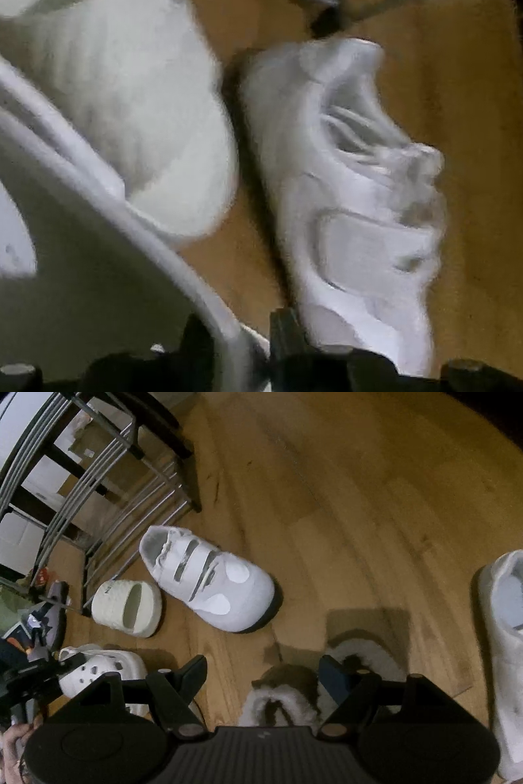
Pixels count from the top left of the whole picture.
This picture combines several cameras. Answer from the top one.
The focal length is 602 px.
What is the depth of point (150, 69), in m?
0.233
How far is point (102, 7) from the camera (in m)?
0.208
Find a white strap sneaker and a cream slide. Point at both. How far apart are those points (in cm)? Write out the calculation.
White strap sneaker: at (352, 191), depth: about 32.5 cm
Cream slide: at (74, 55), depth: about 20.8 cm
Difference in the image plane: about 13.0 cm
Depth difference = 32.5 - 20.8 = 11.7 cm
Straight-line distance = sqrt(difference in the image plane^2 + depth difference^2) = sqrt(13.0^2 + 11.7^2) = 17.5 cm
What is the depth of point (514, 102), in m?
0.906
